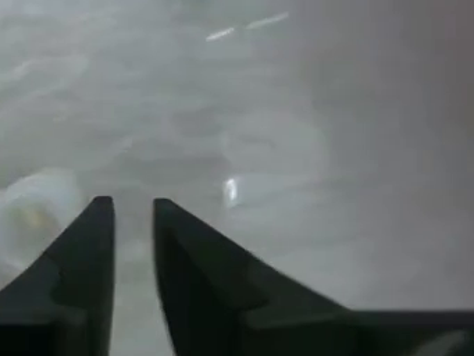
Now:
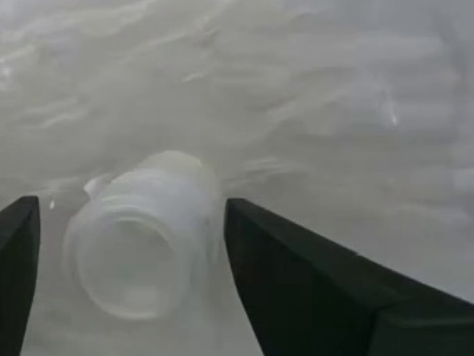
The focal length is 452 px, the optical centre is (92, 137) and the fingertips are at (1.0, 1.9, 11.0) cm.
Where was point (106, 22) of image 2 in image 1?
out of view
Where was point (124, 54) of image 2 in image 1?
[10, 103]
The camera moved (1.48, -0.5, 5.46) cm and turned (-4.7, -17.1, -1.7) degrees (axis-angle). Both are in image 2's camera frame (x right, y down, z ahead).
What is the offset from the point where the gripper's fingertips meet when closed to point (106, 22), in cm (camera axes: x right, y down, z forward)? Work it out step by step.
Same point in image 1: out of view, so can't triangulate
Estimated depth ≈ 16.1 cm
Right of the camera = (x - centre x) · depth / focal length = (106 - 92) · 16.1 / 452 = 0.5 cm
Down from the camera = (y - centre y) · depth / focal length = (22 - 137) · 16.1 / 452 = -4.1 cm
From the fingertips = (right, down, depth) - fingertips = (0.5, -4.1, 16.1) - (1.0, 1.9, 11.0) = (-0.5, -6.0, 5.1) cm
Is that point where the fingertips would close? no
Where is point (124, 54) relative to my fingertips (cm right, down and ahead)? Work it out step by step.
Same point in image 1: (10, 103)
Lens distortion: small
With the camera's turn undone = (10, 103) rotated by (4.7, 17.1, 1.7) degrees = (148, 65)
Disparity in x = 148 - 124 = 24 px
Pixels from centre = 148 - 92 = 56 px
Depth = (focal length · move right - pixels from centre · move ahead) / disparity = (452 · 1.48 - 56 · 5.46) / 24 = (668.96 - 305.76) / 24 = 363.2 / 24 = 15.1 cm
Right of the camera = (x - centre x) · depth / focal length = (124 - 92) · 15.1 / 452 = 1.1 cm
Down from the camera = (y - centre y) · depth / focal length = (54 - 137) · 15.1 / 452 = -2.8 cm
From the fingertips = (right, down, depth) - fingertips = (1.1, -2.8, 15.1) - (1.0, 1.9, 11.0) = (0.1, -4.7, 4.1) cm
Is that point where the fingertips would close? no
